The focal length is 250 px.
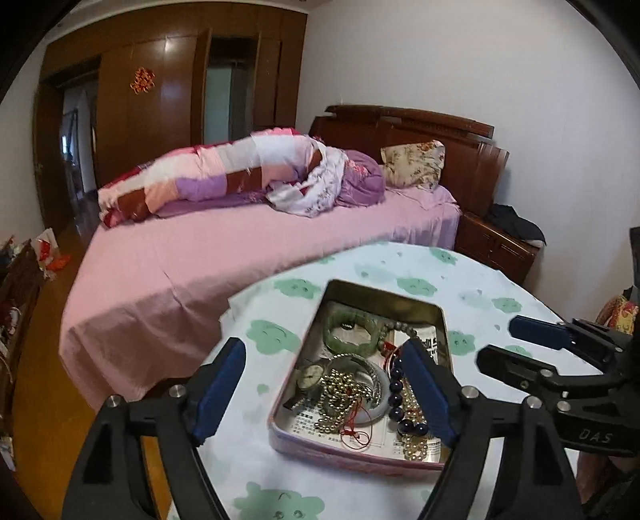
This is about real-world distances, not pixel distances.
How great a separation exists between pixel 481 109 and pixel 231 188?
1.731m

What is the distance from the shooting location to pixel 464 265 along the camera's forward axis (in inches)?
17.31

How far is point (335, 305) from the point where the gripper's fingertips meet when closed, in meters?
0.186

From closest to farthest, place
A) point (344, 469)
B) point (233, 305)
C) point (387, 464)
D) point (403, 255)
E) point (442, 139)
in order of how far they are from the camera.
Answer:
point (387, 464), point (344, 469), point (233, 305), point (403, 255), point (442, 139)

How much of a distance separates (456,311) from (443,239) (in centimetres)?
106.7

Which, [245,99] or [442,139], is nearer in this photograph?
[442,139]

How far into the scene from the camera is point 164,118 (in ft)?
6.279

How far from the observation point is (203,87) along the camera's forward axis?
1.808m

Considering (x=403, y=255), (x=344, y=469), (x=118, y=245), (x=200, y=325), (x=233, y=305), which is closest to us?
(x=344, y=469)

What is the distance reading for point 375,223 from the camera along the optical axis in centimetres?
99.5

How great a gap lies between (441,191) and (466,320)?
1.318 metres

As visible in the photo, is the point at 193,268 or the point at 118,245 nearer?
the point at 193,268

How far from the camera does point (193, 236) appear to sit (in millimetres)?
762

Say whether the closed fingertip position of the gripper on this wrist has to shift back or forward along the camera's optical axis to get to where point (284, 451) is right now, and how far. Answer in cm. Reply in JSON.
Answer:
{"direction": "forward", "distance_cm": 2.4}

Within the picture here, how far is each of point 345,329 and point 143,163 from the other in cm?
302.3

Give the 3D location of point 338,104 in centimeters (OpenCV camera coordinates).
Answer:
(17.7, -190.7, 225.8)

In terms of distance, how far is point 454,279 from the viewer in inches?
15.82

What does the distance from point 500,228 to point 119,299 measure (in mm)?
1764

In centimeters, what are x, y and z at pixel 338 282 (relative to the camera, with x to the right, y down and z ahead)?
(1.9, 0.8, 30.0)

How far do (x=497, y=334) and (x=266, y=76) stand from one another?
3.382m

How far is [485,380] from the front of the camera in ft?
0.759

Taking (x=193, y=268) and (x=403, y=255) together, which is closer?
(x=403, y=255)

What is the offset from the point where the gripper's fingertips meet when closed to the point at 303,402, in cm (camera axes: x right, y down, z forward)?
(-1.7, 8.0, 7.1)

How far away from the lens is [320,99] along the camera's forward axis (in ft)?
8.013

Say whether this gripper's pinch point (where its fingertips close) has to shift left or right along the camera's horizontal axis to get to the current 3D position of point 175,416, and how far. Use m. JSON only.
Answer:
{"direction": "left", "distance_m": 0.046}

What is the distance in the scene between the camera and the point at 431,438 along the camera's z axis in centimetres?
17.3

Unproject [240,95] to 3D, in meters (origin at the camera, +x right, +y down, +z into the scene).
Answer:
(-1.145, -2.514, 2.608)
